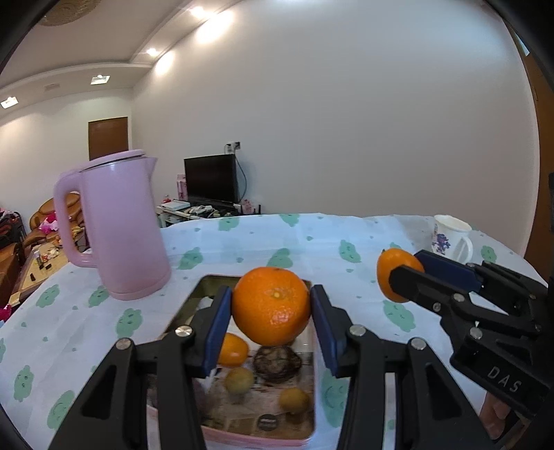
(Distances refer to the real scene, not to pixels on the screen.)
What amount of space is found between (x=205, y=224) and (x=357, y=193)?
1171 mm

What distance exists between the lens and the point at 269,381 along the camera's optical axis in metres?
0.168

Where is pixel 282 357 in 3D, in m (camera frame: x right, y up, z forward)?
(0.011, -0.112, 0.173)

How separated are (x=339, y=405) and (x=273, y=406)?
6.1 cm

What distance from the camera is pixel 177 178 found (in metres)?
2.359

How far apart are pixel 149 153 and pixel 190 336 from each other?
11.959ft

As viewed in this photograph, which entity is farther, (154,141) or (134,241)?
(154,141)

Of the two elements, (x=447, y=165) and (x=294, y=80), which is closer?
(x=447, y=165)

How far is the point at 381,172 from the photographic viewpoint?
118.8 centimetres

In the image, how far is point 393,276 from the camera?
114 millimetres

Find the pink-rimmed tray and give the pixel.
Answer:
(256,439)

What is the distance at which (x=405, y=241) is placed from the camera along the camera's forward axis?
0.428m

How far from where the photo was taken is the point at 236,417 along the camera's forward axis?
0.133 m

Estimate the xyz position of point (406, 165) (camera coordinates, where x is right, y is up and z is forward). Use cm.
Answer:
(84.1, 44.1, 107.3)

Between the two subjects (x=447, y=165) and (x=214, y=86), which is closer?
(x=447, y=165)

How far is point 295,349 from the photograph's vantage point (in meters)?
0.209

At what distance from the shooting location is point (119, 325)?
223 millimetres

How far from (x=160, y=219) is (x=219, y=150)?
46.00 inches
